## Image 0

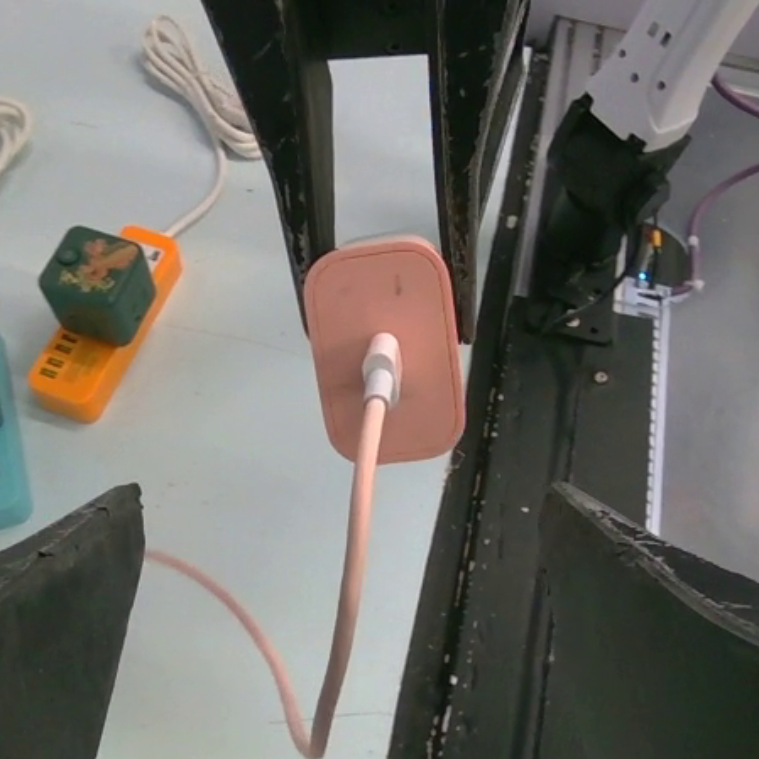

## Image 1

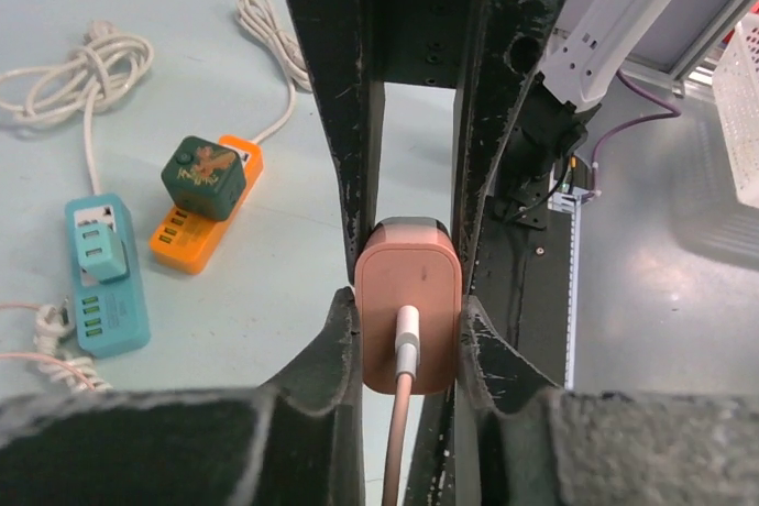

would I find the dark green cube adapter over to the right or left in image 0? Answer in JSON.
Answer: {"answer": "left"}
